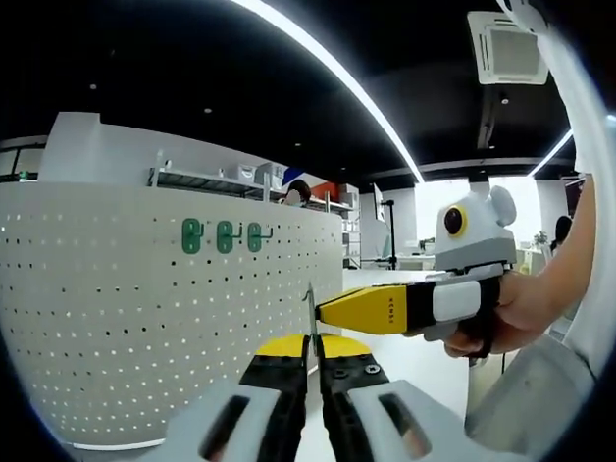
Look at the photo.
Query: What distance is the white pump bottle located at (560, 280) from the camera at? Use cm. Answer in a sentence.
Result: I can't see the white pump bottle here.
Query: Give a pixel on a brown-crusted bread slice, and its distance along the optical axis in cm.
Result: I can't find the brown-crusted bread slice in this picture.
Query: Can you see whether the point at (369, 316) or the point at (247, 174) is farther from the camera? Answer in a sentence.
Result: My answer is the point at (247, 174).
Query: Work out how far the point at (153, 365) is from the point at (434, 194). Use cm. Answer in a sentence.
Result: I'd say 610.8 cm.
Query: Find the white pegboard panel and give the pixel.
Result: (140, 311)
